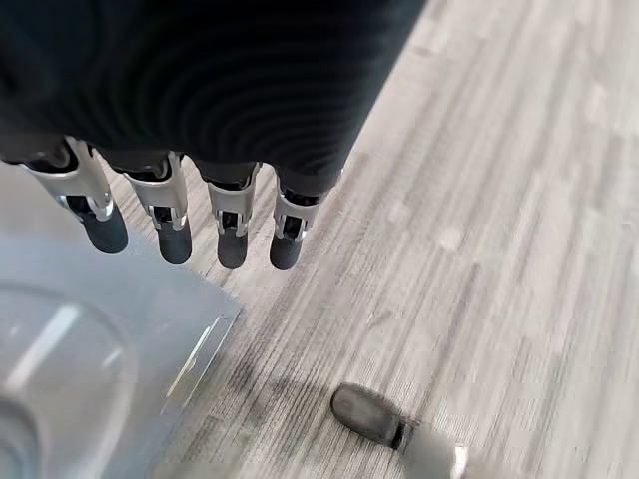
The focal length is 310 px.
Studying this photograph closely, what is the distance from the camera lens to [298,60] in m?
0.047

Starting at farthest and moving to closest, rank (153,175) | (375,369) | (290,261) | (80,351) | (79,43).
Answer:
1. (375,369)
2. (80,351)
3. (290,261)
4. (153,175)
5. (79,43)

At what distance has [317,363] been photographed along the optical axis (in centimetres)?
55.9

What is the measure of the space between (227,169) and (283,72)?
1.68 inches

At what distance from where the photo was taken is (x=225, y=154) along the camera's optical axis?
0.065m

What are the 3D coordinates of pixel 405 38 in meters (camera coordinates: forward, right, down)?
(0.050, 0.016, -0.034)

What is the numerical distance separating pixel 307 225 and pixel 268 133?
2.98 inches

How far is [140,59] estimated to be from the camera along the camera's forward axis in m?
0.044

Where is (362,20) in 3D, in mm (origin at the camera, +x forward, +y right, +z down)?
(43, 8, -32)

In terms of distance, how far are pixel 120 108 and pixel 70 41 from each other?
1.2cm

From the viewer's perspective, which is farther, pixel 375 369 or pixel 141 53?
pixel 375 369

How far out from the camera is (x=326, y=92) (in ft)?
0.172

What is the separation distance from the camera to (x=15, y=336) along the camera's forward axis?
0.240 meters

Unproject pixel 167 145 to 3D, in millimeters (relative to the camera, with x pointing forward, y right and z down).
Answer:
(62, -27, -21)

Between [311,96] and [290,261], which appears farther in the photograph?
[290,261]

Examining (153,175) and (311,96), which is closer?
(311,96)

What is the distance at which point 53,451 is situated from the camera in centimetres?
23.1

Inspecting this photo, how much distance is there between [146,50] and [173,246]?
127 mm

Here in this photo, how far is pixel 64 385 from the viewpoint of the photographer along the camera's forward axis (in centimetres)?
24.4

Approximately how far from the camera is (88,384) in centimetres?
25.4

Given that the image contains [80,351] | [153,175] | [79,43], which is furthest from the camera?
[80,351]

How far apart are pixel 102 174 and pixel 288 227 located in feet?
0.232
